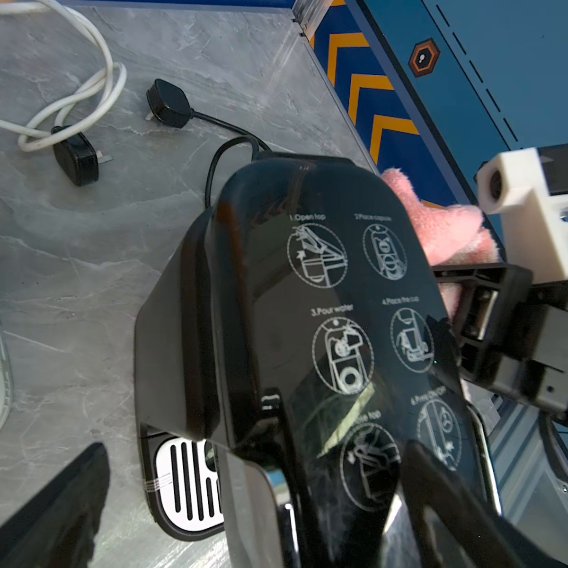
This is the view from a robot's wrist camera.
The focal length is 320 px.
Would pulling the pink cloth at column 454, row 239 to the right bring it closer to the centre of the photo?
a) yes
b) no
b)
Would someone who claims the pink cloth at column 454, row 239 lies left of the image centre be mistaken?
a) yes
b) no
a)
